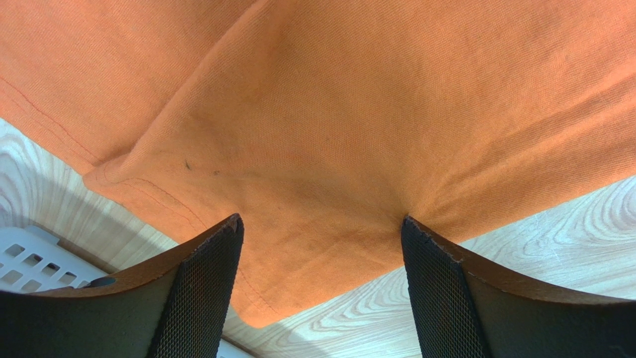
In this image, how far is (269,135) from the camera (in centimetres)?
12.7

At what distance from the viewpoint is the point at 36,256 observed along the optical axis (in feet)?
0.629

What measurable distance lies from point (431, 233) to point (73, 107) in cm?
16.2

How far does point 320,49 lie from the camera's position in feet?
0.352

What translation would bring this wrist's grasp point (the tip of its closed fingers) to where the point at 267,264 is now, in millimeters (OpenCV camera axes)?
(-29, 25, 23)

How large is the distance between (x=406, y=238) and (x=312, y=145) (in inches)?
2.21

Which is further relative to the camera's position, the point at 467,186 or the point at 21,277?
the point at 21,277

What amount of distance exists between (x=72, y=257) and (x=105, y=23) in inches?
6.35

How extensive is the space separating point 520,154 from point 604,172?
3.0cm

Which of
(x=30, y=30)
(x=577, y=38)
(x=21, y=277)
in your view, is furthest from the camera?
(x=21, y=277)

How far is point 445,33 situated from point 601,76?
0.052m

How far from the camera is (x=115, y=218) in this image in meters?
0.188

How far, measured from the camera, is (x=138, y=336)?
0.214 feet

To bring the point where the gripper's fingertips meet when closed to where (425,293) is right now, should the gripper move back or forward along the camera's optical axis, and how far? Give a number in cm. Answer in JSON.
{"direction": "back", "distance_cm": 3.7}

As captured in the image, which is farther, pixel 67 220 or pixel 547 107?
pixel 67 220

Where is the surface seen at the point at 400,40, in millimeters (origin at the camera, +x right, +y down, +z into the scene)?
(25, -45, 103)

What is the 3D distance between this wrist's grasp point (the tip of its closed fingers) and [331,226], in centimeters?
0.5

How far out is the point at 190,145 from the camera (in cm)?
13.2

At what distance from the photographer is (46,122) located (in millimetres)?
151

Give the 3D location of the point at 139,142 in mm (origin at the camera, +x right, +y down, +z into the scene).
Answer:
(-76, -17, 134)

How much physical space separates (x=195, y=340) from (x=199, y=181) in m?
0.072

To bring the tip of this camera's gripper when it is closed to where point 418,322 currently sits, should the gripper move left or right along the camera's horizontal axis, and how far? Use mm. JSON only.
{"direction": "right", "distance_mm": 37}

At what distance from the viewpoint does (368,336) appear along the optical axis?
0.219 metres

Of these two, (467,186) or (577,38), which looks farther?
(467,186)

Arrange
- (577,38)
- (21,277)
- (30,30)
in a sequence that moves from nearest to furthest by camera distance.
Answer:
(577,38) → (30,30) → (21,277)

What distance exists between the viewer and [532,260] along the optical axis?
153 mm

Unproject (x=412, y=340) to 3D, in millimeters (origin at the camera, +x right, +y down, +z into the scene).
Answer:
(59, 105, 213)
